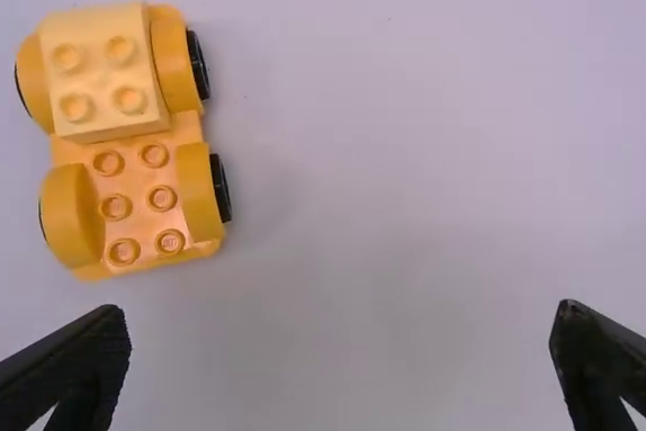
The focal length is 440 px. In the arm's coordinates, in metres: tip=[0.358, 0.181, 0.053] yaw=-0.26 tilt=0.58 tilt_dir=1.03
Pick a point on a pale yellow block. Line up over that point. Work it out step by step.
Pale yellow block: pixel (105, 93)
Where the gripper would land: (299, 272)
Offset right in the picture: about -0.065 m
Offset up in the picture: about 0.062 m
Picture right, in the arm's axes = (cos(yaw), sin(yaw)) = (cos(-0.26), sin(-0.26)) = (0.966, -0.257)
Picture up, in the arm's axes = (-sin(yaw), cos(yaw)) = (0.257, 0.966)
Move = offset right * picture right + offset up * picture up = -0.065 * (0.966, -0.257) + 0.062 * (0.257, 0.966) = (-0.047, 0.077) m
New position = tip + move = (0.358, 0.181) + (-0.047, 0.077) = (0.311, 0.258) m
Length of the move = sqrt((-0.047)^2 + 0.077^2) = 0.090 m
Lined up before the move (within 0.02 m)? 0.090 >= 0.02, so no
